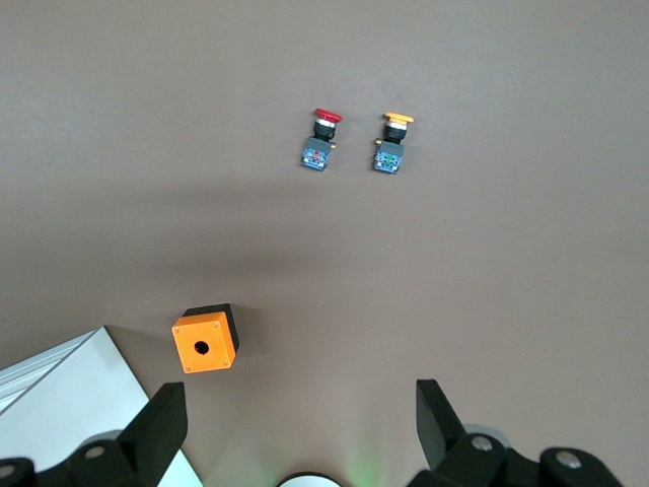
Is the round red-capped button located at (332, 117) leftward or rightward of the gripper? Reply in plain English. That's right.
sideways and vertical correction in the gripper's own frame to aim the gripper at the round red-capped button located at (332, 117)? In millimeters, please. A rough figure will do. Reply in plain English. You'd move 21 millimetres right and 185 millimetres up.
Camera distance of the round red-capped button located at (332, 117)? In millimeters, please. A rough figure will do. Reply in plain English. 514 millimetres from the camera.
